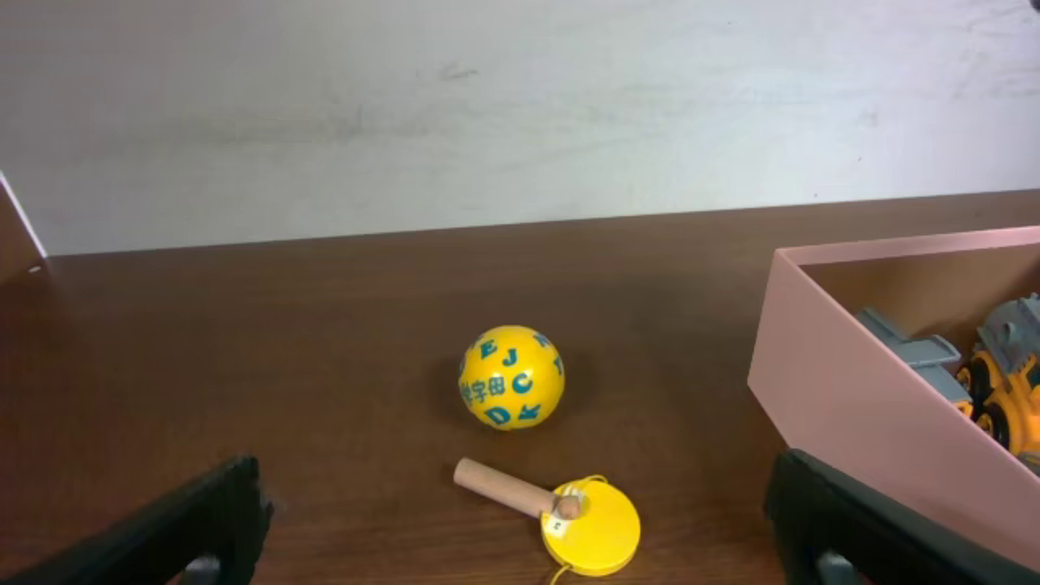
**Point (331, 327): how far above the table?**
0 millimetres.

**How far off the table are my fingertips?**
170 millimetres.

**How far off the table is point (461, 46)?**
194 millimetres.

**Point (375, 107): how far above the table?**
141 millimetres.

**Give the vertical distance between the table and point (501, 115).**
124 millimetres.

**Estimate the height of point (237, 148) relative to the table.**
110 millimetres.

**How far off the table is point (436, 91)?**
153 millimetres.

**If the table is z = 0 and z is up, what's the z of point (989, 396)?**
32 millimetres.

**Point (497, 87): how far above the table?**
153 millimetres.

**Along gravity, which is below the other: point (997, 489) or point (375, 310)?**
Point (375, 310).

